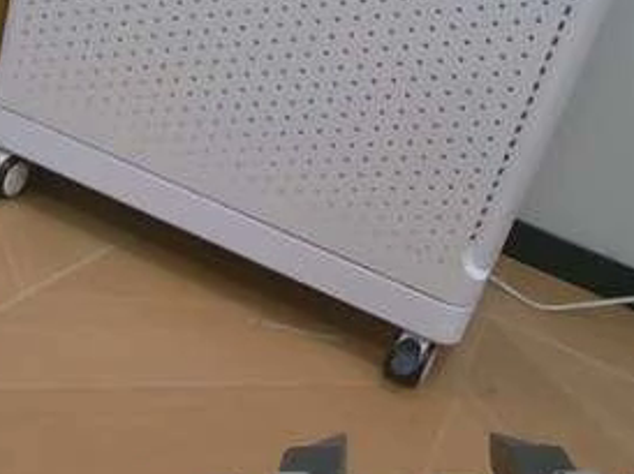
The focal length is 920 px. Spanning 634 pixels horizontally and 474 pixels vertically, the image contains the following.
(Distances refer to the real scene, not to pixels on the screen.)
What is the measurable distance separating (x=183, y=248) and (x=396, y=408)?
31.5 cm

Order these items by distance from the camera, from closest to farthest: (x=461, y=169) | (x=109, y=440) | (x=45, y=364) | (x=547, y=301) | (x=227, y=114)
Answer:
(x=109, y=440), (x=45, y=364), (x=461, y=169), (x=227, y=114), (x=547, y=301)

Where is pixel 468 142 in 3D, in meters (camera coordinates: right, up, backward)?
(0.139, 0.085, -0.824)

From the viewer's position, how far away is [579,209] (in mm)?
1303

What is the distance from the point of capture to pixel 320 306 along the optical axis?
3.304ft

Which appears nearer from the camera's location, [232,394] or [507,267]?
[232,394]

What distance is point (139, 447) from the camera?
0.709 m

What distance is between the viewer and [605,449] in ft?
3.035

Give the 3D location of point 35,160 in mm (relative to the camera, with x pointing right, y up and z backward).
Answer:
(-293, 79, -978)

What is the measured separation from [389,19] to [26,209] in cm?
45.3

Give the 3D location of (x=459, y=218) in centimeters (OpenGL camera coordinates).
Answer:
(13.4, 1.7, -84.7)

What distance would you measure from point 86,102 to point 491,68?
411mm

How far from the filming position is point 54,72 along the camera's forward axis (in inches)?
37.18

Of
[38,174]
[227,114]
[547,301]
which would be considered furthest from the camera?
[547,301]

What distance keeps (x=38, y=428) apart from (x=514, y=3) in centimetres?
51.8

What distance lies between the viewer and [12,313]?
2.694 feet

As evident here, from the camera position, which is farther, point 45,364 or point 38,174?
point 38,174

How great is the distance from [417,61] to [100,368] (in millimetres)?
386

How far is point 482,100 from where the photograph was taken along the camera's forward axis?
810mm

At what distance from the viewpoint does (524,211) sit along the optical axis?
132.4 centimetres

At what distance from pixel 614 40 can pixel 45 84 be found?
73.8 centimetres

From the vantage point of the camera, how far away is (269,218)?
0.909 meters
